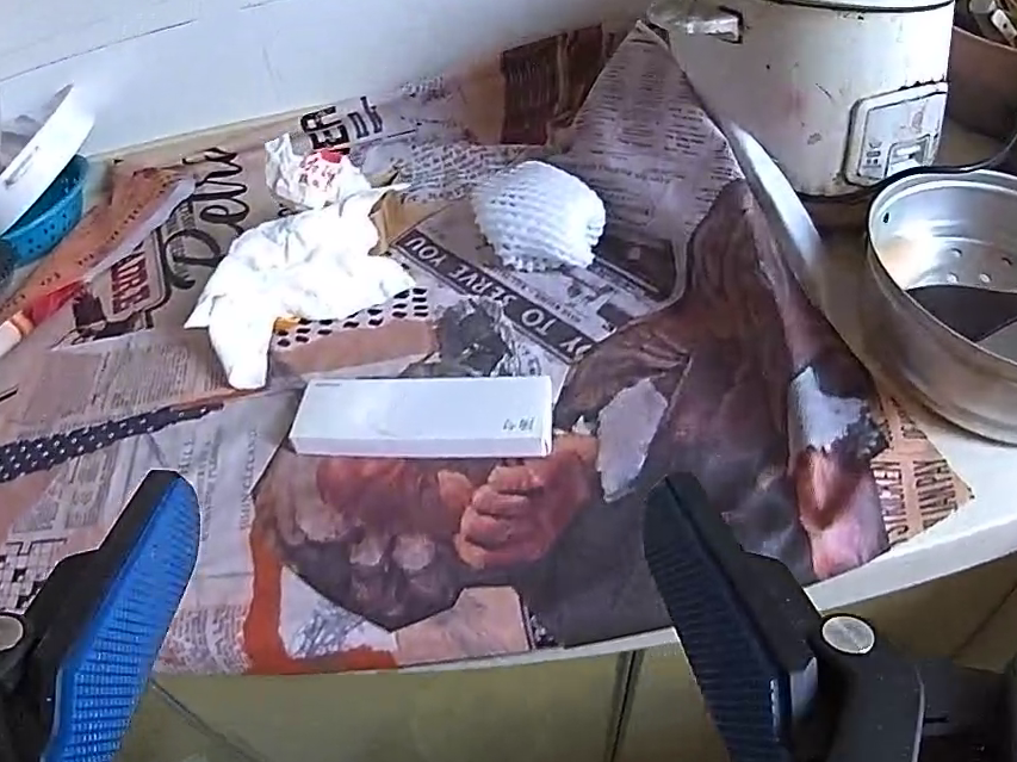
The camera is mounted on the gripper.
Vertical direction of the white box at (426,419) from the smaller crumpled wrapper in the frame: down
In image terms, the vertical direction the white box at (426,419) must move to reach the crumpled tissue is up.
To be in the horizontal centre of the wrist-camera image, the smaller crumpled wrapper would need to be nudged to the right.
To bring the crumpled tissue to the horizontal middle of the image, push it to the right.
